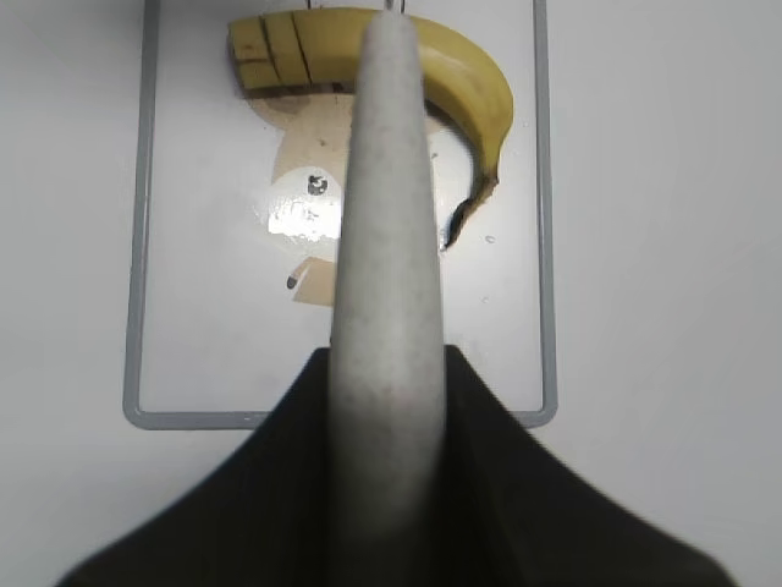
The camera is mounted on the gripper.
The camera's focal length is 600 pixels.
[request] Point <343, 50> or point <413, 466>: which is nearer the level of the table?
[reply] Point <343, 50> is lower.
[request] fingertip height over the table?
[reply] The tips are 20.6 centimeters up.
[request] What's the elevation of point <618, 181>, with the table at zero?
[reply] Its height is 0.0 centimeters.
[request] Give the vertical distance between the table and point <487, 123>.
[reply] Its height is 2.3 centimeters.
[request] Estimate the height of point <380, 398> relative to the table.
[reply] Its height is 24.0 centimeters.
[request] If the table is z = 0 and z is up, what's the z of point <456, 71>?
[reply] It's 3.1 centimeters up.
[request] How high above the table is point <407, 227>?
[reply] It's 22.8 centimeters up.
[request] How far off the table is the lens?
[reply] The camera is at 32.9 centimeters.
